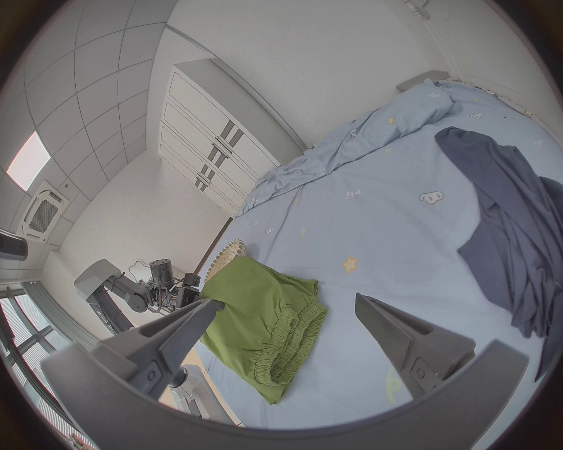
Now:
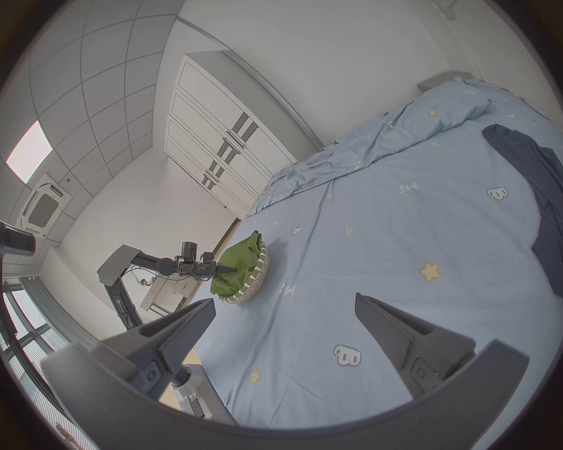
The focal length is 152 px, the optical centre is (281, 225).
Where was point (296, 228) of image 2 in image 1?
[269, 228]
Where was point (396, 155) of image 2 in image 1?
[354, 162]
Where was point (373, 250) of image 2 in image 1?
[314, 246]
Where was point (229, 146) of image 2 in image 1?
[218, 151]
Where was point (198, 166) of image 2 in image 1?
[191, 169]
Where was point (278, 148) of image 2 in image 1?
[263, 153]
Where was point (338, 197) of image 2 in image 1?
[303, 201]
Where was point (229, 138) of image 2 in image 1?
[218, 144]
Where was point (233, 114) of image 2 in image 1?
[220, 122]
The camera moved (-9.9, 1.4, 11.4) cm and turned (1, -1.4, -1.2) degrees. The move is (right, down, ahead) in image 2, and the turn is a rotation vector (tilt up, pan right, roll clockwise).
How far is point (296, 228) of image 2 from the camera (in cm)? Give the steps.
Same point in image 1: (269, 228)
Lens distortion: small
With the camera's turn undone = (269, 228) rotated by (-1, 1.4, 1.2) degrees = (273, 230)
Shift in x = 273 − 296 = -23 px
Pixels from centre = 273 − 281 = -8 px
Depth = (focal length × move right − pixels from centre × move ahead) ÷ shift = (152 × (-9.9) − (-8) × 11.4) ÷ (-23) = (-1504.8 − (-91.2)) ÷ (-23) = -1413.6 ÷ (-23) = 61.5 cm
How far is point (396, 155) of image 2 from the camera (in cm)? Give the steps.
Same point in image 1: (354, 162)
Lens distortion: too large to triangulate
Depth ≈ 43.7 cm
